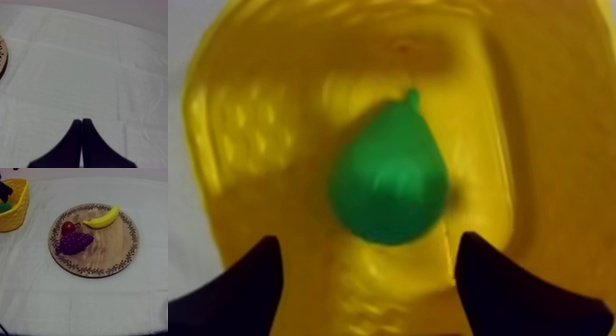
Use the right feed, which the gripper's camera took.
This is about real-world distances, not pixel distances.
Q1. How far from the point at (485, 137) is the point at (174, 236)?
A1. 30.0 cm

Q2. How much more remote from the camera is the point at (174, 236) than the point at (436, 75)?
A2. 7.6 cm

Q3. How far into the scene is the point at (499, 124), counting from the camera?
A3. 21.4 cm

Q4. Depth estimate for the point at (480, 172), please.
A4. 21.8 cm

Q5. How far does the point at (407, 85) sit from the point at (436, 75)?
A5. 2.0 cm

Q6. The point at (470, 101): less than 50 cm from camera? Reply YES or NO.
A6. YES

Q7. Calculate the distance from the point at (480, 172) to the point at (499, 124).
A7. 3.3 cm

